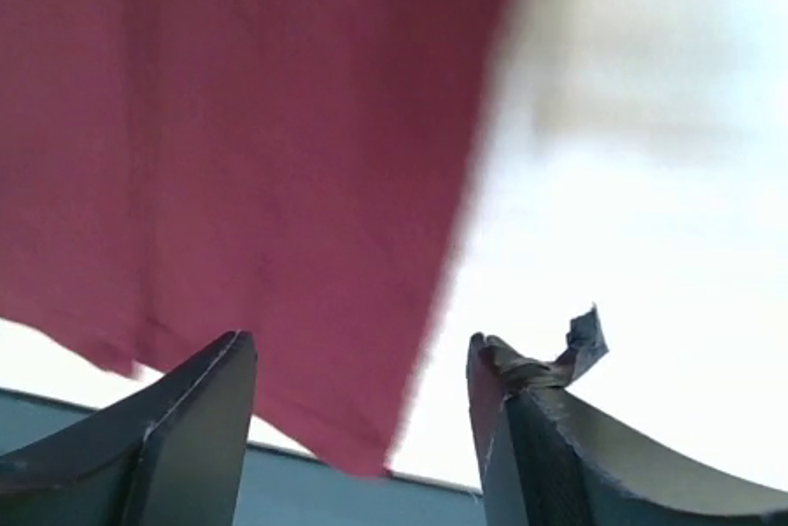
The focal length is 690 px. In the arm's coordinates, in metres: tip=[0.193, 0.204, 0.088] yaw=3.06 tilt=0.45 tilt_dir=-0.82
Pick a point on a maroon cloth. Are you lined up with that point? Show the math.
Maroon cloth: pixel (165, 83)
Going straight down, the gripper lands at: (446, 200)
Error right in the image ≈ -0.091 m
Error up in the image ≈ 0.027 m
Image right, in the arm's axes = (cos(yaw), sin(yaw)) = (cos(3.06), sin(3.06)) = (-0.997, 0.082)
Image up, in the arm's axes = (-sin(yaw), cos(yaw)) = (-0.082, -0.997)
Move = error right * image right + error up * image up = -0.091 * (-0.997, 0.082) + 0.027 * (-0.082, -0.997) = (0.089, -0.034) m
Target = tip + move = (0.193, 0.204) + (0.089, -0.034) = (0.282, 0.170) m
Distance to move = sqrt(0.089^2 + (-0.034)^2) = 0.095 m
Lined up (within 0.02 m)? 0.095 >= 0.02, so no
